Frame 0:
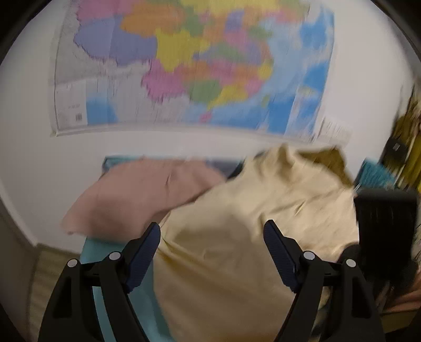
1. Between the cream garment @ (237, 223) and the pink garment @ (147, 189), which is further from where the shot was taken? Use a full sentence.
Measured from the camera, the farther of the pink garment @ (147, 189) and the cream garment @ (237, 223) is the pink garment.
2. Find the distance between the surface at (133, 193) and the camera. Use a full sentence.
In camera coordinates, the surface at (133, 193) has a depth of 0.348 m.
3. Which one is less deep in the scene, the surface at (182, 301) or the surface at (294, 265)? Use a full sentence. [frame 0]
Out of the surface at (182, 301) and the surface at (294, 265), closest to the camera is the surface at (294, 265).
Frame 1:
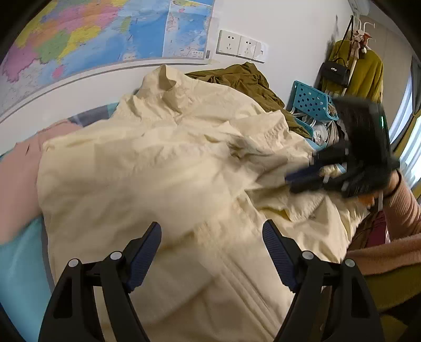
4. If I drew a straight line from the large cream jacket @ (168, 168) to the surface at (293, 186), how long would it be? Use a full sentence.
The actual distance between the large cream jacket @ (168, 168) and the surface at (293, 186) is close to 0.169 m.
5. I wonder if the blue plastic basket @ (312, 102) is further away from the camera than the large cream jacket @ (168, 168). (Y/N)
Y
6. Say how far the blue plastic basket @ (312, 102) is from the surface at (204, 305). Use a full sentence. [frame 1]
In the real scene, the blue plastic basket @ (312, 102) and the surface at (204, 305) are separated by 0.957 m, point to point.
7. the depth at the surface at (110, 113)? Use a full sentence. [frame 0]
The surface at (110, 113) has a depth from the camera of 0.362 m.
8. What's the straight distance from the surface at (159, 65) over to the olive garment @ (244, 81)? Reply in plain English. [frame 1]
Straight-line distance, the surface at (159, 65) to the olive garment @ (244, 81): 0.258 m.
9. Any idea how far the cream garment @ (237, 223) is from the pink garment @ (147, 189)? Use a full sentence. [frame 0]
Between the cream garment @ (237, 223) and the pink garment @ (147, 189), the distance is 0.215 m.
